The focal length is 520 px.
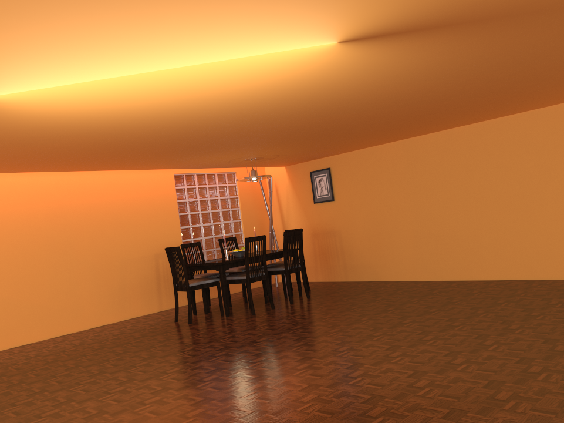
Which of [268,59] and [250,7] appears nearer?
[250,7]

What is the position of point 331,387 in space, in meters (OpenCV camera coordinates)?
(0.27, 0.95, 2.83)

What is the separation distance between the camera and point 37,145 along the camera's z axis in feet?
12.7

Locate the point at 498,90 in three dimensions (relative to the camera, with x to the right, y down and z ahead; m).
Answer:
(1.66, -0.93, 4.02)

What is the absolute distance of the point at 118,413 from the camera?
111 inches

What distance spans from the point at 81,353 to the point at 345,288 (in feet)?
10.6

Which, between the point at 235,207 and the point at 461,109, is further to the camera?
the point at 235,207

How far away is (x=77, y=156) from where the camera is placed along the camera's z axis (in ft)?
14.9

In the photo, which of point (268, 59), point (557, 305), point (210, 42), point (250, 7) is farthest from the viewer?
point (557, 305)

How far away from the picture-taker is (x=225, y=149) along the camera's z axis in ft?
17.2

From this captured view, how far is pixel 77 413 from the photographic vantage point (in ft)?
9.58

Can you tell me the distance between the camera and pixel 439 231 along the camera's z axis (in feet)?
19.9

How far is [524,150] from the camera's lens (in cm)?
535

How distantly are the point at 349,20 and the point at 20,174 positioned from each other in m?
4.49

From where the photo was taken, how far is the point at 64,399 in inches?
126

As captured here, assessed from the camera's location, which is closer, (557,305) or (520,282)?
(557,305)

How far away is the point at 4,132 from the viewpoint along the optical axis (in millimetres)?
3313

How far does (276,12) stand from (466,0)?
78 centimetres

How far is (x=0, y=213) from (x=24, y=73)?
351cm

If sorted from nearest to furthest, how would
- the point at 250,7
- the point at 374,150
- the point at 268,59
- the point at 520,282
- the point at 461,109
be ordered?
the point at 250,7 → the point at 268,59 → the point at 461,109 → the point at 520,282 → the point at 374,150

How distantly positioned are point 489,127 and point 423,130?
679 mm

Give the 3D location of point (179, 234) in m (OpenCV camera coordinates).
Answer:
(-1.34, 0.29, 6.77)

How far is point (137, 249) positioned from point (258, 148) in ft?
6.72
